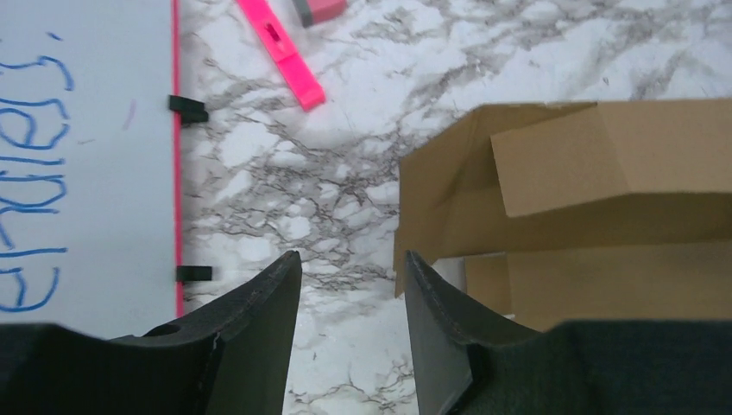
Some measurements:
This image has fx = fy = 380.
<question>how far to the cardboard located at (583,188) from the fingertips
No need to be exact.</question>
<answer>From the end effector fingertips to the cardboard it is 126 millimeters.</answer>
